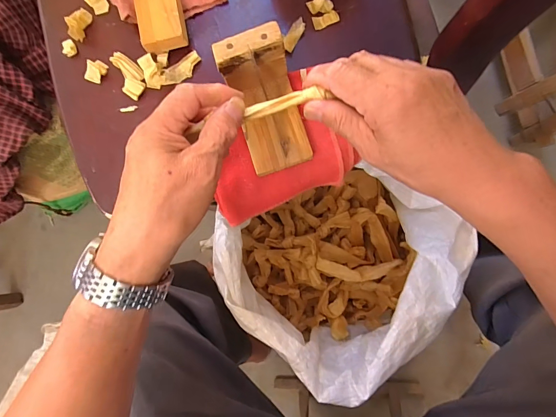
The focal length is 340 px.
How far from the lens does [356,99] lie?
0.23 meters

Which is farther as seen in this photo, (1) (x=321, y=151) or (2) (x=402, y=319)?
(2) (x=402, y=319)

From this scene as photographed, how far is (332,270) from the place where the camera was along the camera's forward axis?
0.49 meters

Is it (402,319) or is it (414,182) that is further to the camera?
(402,319)

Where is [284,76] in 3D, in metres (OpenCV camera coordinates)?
(0.006, -0.133, 0.343)

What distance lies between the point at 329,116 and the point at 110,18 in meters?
0.31

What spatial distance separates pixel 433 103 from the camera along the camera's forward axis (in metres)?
0.22

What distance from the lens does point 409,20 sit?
368 millimetres

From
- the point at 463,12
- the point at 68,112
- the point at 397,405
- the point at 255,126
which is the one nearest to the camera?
the point at 463,12

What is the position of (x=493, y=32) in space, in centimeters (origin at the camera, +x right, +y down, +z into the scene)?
(16.2, -13.2, 25.6)

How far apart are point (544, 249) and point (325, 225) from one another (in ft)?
1.10

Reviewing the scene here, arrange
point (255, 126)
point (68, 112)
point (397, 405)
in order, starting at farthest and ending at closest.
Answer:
point (397, 405) → point (68, 112) → point (255, 126)

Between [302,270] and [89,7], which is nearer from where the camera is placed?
[89,7]

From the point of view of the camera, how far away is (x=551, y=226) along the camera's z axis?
205 mm

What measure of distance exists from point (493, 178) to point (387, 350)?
10.34 inches

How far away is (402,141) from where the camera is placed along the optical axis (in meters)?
0.22

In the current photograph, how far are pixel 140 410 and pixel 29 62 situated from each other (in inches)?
20.49

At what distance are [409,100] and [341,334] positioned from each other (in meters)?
0.40

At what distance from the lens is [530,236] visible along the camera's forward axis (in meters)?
0.21

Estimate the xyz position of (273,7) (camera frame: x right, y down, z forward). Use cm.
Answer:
(-0.5, -22.1, 37.4)

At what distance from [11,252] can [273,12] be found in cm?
95.0

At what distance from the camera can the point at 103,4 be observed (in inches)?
15.28

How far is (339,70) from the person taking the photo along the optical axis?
0.24 metres
